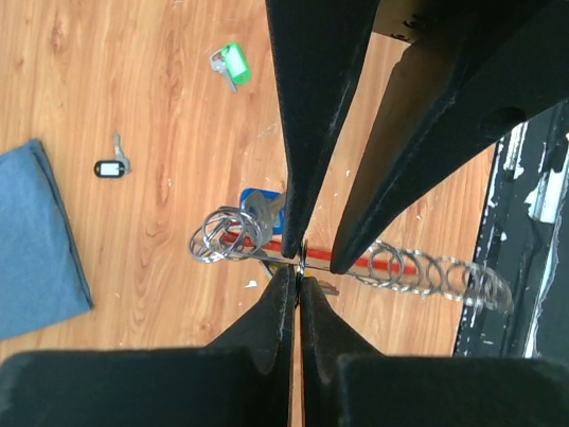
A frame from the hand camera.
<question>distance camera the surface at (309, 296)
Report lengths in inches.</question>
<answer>4.5</answer>
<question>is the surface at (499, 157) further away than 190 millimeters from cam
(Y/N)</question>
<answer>Y.</answer>
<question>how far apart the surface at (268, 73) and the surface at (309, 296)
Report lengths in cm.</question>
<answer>39.6</answer>
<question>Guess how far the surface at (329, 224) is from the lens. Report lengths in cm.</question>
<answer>44.7</answer>
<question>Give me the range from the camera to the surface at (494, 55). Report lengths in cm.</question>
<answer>6.8</answer>
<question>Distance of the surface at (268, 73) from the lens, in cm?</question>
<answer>46.6</answer>
